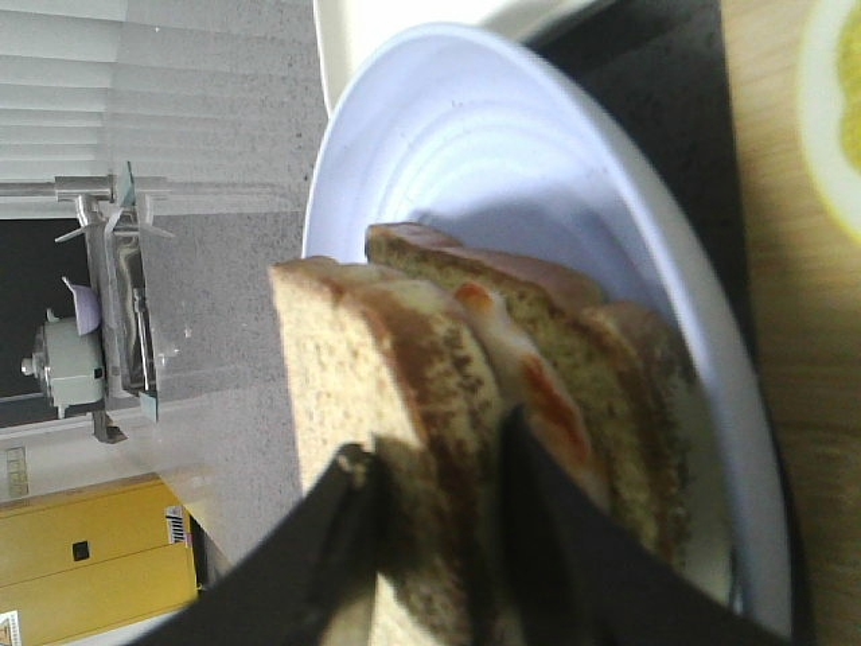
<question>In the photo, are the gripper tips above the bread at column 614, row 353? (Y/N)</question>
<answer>N</answer>
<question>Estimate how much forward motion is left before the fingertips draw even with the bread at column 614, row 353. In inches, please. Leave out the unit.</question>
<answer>0.5</answer>
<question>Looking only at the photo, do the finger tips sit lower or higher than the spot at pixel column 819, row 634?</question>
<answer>higher</answer>
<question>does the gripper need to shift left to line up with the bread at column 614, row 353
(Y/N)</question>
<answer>N</answer>
